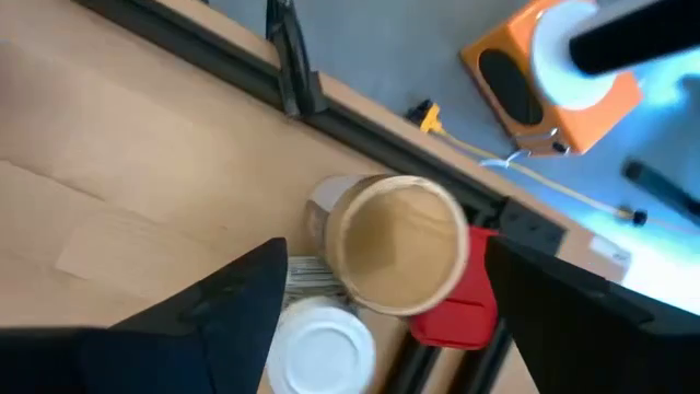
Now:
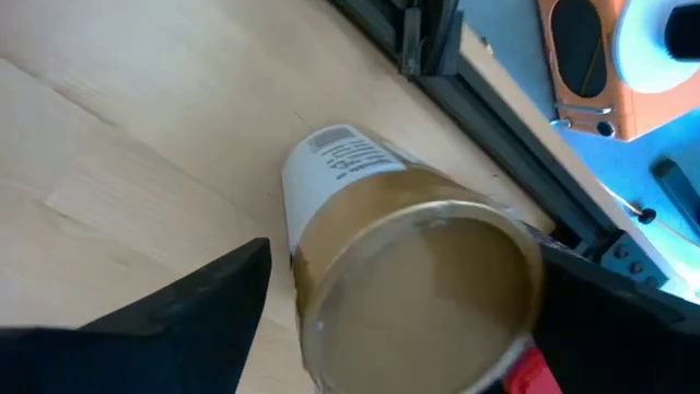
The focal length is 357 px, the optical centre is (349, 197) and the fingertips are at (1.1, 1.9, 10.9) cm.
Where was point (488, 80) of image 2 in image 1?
[359, 111]
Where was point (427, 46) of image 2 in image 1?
[299, 95]
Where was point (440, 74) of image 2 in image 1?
[316, 112]
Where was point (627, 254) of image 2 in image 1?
[517, 216]
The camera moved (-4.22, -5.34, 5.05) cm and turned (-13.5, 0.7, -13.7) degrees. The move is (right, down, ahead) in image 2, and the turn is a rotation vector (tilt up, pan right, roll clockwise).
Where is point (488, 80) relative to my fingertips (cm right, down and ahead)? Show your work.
Match in image 1: (359, 111)
Lens distortion: small
Without the rotation = (359, 111) rotated by (13.5, -0.7, 13.7) degrees = (388, 21)
Parallax in x = 388 - 488 = -100 px
Pixels from centre = 388 - 349 = 39 px
Depth = (focal length * move right - pixels from centre * move ahead) / parallax = (357 * (-4.22) - 39 * 5.05) / (-100) = (-1506.54 - 196.95) / (-100) = -1703.49 / (-100) = 17.0 cm
Right of the camera = (x - centre x) * depth / focal length = (488 - 349) * 17.0 / 357 = 6.6 cm
Down from the camera = (y - centre y) * depth / focal length = (80 - 197) * 17.0 / 357 = -5.6 cm
From the fingertips = (right, down, depth) - fingertips = (6.6, -5.6, 17.0) - (1.1, 1.9, 10.9) = (5.5, -7.5, 6.1) cm
Between the fingers? no
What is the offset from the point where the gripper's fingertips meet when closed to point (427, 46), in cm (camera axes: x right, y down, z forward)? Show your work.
Match in image 1: (299, 95)
Lens distortion: small
Without the rotation = (299, 95) rotated by (13.5, -0.7, 13.7) degrees = (328, -15)
Parallax in x = 328 - 427 = -99 px
Pixels from centre = 328 - 349 = -21 px
Depth = (focal length * move right - pixels from centre * move ahead) / parallax = (357 * (-4.22) - (-21) * 5.05) / (-99) = (-1506.54 - (-106.05)) / (-99) = -1400.49 / (-99) = 14.1 cm
Right of the camera = (x - centre x) * depth / focal length = (427 - 349) * 14.1 / 357 = 3.1 cm
Down from the camera = (y - centre y) * depth / focal length = (46 - 197) * 14.1 / 357 = -6.0 cm
From the fingertips = (right, down, depth) - fingertips = (3.1, -6.0, 14.1) - (1.1, 1.9, 10.9) = (2.0, -7.9, 3.2) cm
Between the fingers? no
